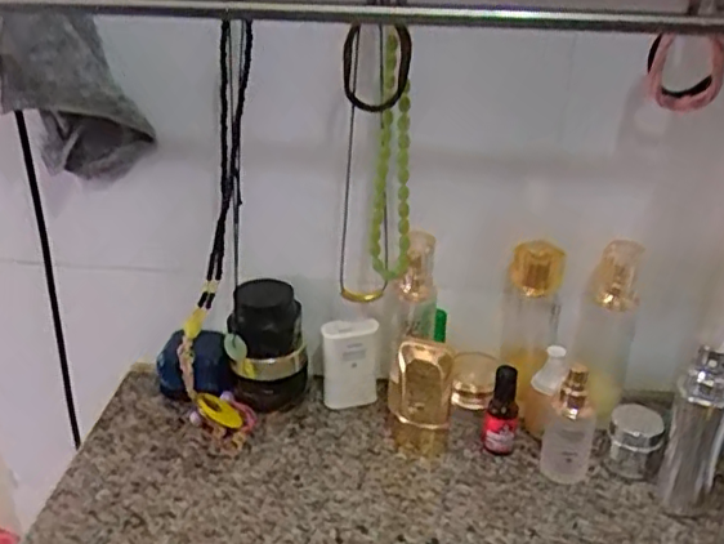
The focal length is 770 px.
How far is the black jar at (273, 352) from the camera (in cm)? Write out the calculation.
Endpoints: (261, 278), (273, 411)
True size: about 13.2 cm
Size in the image = sqrt((273 - 261)^2 + (411 - 278)^2) = 134 px
Depth = focal length * true size / size in the image = 770 * 13.2 / 134 = 75.9 cm
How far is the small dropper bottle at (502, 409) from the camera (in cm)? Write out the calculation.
Endpoints: (507, 364), (496, 455)
True size: about 8.4 cm
Size in the image = sqrt((507 - 496)^2 + (455 - 364)^2) = 92 px
Depth = focal length * true size / size in the image = 770 * 8.4 / 92 = 70.3 cm
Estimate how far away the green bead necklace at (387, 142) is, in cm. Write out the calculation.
Endpoints: (392, 28), (387, 279)
True size: about 21.7 cm
Size in the image = sqrt((392 - 387)^2 + (279 - 28)^2) = 251 px
Depth = focal length * true size / size in the image = 770 * 21.7 / 251 = 66.6 cm
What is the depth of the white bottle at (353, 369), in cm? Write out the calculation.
Endpoints: (349, 320), (352, 408)
True size: about 8.7 cm
Size in the image = sqrt((352 - 349)^2 + (408 - 320)^2) = 88 px
Depth = focal length * true size / size in the image = 770 * 8.7 / 88 = 76.1 cm
